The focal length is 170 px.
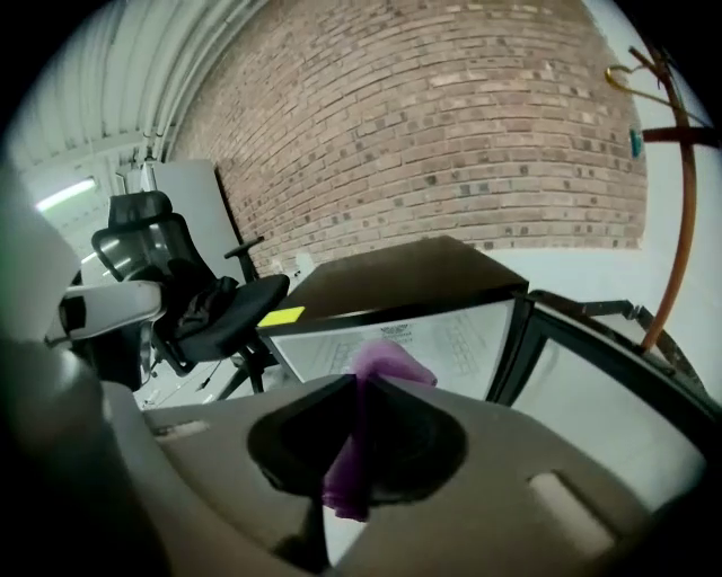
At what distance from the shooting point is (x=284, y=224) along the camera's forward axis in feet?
3.288

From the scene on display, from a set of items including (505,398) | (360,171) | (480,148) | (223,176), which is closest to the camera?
(505,398)

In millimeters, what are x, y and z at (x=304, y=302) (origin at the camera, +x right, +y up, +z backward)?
(-104, -23, -296)

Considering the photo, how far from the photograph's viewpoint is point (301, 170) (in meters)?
0.777

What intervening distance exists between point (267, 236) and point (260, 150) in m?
0.581

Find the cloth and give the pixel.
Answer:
(381,366)

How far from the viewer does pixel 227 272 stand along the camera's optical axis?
3.694 feet

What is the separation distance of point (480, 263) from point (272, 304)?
0.616m

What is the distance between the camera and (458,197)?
583 mm

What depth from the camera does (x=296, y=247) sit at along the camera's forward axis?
1062 millimetres

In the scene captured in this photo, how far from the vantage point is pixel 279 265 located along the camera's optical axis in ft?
3.994

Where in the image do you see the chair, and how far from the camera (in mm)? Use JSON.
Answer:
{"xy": [251, 309], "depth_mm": 515}

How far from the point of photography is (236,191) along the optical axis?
1.021 m

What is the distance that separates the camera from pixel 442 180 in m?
0.575

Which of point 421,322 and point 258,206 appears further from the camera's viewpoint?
point 258,206

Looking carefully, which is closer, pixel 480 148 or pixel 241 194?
pixel 480 148

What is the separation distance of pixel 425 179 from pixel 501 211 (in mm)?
333

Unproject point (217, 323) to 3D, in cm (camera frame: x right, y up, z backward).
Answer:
(-48.0, -11.4, -46.1)

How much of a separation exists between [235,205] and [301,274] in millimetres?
822
